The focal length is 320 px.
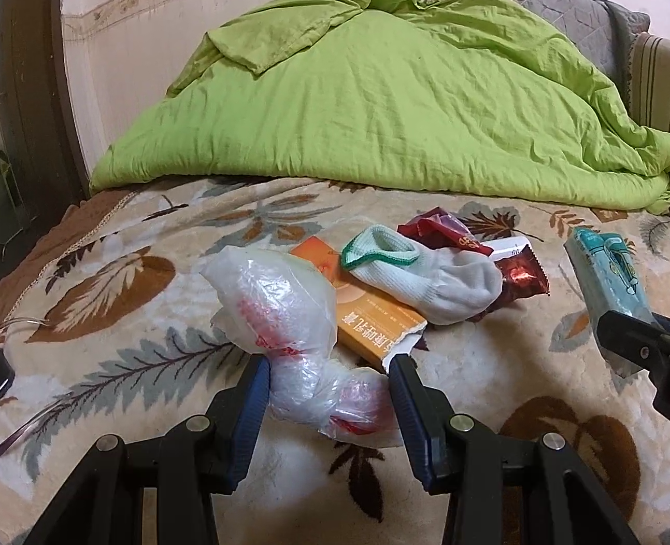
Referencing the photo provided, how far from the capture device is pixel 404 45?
0.46 meters

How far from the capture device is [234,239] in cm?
32.4

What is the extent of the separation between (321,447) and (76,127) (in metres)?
1.08

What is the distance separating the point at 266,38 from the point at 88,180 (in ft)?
2.43

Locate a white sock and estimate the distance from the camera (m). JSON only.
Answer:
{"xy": [425, 277], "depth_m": 0.196}

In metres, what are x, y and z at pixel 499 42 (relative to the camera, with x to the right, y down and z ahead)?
(0.361, -0.507, 0.493)

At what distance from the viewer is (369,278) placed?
0.648 feet

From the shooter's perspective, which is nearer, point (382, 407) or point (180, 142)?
point (382, 407)

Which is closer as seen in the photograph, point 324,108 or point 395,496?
point 395,496

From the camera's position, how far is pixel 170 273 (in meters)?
0.27

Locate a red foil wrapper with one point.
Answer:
(518, 271)

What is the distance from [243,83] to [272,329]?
0.47 m

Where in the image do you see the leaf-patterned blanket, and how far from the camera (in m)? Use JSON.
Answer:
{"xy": [73, 297], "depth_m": 0.243}

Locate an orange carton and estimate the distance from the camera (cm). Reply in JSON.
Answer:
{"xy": [373, 323], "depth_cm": 18.8}

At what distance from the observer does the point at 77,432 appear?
13.4 centimetres

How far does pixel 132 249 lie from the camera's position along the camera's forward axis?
0.988ft

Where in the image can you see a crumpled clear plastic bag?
(281, 297)

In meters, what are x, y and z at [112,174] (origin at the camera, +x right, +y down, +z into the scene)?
(-0.384, -0.172, 0.433)

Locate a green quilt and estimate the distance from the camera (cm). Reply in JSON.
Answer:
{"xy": [383, 90], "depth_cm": 42.9}

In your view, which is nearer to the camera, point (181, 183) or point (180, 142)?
point (180, 142)

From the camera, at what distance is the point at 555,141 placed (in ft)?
1.53

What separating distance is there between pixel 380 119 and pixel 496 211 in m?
0.21

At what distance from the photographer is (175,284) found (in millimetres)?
260
